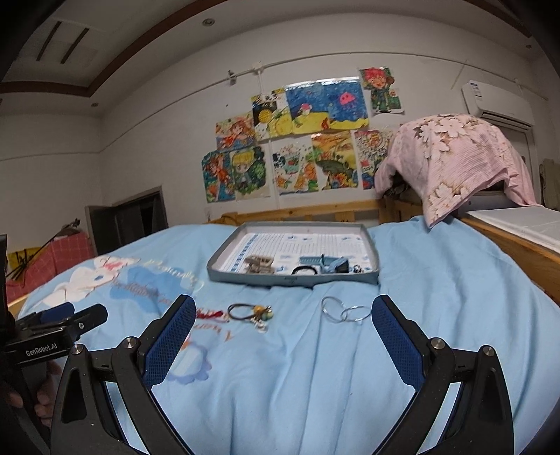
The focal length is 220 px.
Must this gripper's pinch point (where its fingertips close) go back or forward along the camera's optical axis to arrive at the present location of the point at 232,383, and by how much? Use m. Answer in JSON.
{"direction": "forward", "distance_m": 0.038}

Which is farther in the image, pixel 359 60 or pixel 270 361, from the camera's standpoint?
pixel 359 60

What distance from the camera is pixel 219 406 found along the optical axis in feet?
0.440

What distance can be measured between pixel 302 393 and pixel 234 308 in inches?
7.72

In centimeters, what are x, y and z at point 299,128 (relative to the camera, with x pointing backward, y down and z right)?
(-125.4, -68.5, 11.2)

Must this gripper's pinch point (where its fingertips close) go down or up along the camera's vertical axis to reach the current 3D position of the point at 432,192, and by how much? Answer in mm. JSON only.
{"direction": "up", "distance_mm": 149}

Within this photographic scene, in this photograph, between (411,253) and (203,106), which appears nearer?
(411,253)

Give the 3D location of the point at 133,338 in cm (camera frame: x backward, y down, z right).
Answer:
(-6.2, 4.0, -5.7)

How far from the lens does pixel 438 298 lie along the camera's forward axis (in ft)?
0.707

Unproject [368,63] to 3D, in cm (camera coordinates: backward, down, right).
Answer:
(-101.0, -116.3, 58.7)

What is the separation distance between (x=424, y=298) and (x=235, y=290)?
32.5 cm

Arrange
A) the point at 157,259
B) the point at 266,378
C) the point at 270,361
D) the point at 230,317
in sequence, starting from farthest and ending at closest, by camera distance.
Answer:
1. the point at 157,259
2. the point at 230,317
3. the point at 270,361
4. the point at 266,378

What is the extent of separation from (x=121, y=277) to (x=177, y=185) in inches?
55.13

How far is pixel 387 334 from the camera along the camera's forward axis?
0.083 m

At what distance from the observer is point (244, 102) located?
1.290 m

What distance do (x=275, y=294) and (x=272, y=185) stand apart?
1107 mm

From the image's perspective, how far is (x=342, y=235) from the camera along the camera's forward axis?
0.579 m

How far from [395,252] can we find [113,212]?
2516mm

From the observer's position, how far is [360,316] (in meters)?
0.269

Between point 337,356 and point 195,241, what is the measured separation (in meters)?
0.478

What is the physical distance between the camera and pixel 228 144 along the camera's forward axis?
1392 mm

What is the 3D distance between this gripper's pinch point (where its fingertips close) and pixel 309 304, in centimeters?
20.9

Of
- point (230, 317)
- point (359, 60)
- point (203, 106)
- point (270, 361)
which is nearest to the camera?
point (270, 361)

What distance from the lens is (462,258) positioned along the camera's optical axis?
259 mm

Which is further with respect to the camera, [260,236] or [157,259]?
[260,236]

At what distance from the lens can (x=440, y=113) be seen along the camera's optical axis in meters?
0.968

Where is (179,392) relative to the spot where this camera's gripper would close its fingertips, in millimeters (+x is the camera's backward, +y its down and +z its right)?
(-11, 106, -94)
